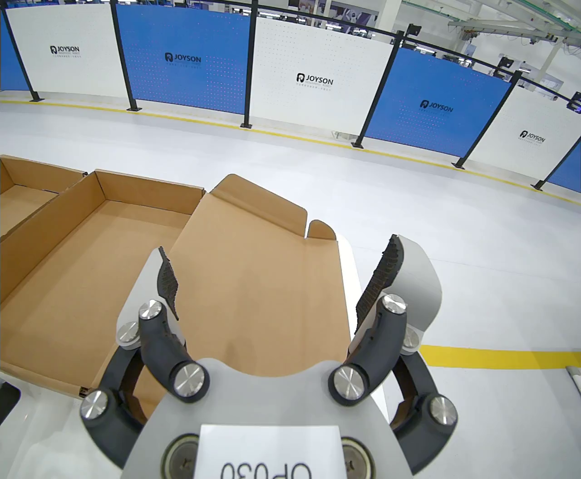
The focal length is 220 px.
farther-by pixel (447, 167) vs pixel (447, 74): 0.52 m.
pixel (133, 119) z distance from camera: 2.30 m.
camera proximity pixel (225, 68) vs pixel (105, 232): Pixel (105, 232).
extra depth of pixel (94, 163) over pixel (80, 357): 1.43 m.
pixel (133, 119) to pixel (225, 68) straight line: 1.11 m.
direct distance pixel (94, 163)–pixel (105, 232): 1.77 m.
